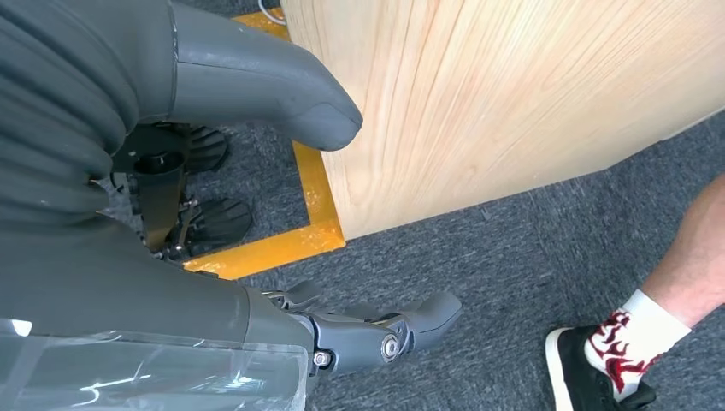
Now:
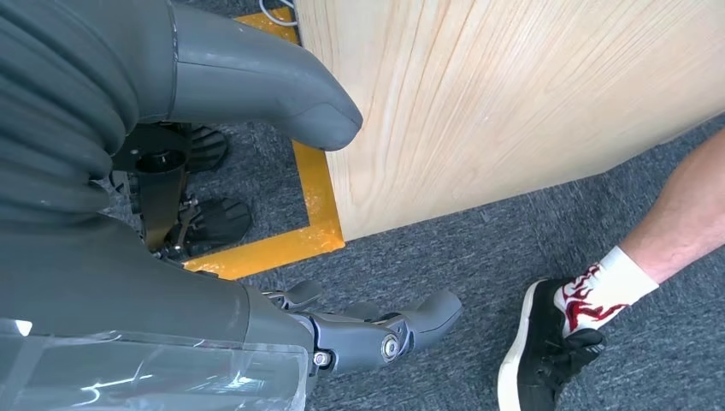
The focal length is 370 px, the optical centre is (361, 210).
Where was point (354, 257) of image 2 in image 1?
[355, 256]
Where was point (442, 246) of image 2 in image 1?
[443, 244]
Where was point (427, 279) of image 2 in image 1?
[427, 277]
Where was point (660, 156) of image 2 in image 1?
[663, 152]
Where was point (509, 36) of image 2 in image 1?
[503, 34]
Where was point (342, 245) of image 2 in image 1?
[343, 244]
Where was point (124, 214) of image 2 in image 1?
[126, 215]
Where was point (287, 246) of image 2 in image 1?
[288, 245]
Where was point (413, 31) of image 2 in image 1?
[404, 30]
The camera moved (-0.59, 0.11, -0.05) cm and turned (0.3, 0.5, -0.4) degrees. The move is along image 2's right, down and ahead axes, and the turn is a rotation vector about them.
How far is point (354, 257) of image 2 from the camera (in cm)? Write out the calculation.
Match in image 1: (355, 256)
Lens distortion: small
With the camera's turn undone = (355, 256) rotated by (-0.3, -0.5, 0.4) degrees = (351, 258)
Parallax in x = 351 - 354 = -3 px, too small to triangulate
Depth ≈ 74.2 cm
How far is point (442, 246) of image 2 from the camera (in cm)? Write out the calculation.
Match in image 1: (443, 244)
Lens distortion: small
With the camera's turn undone = (443, 244) rotated by (-0.3, -0.5, 0.4) degrees = (439, 246)
Parallax in x = 439 - 442 = -3 px, too small to triangulate
Depth ≈ 75.0 cm
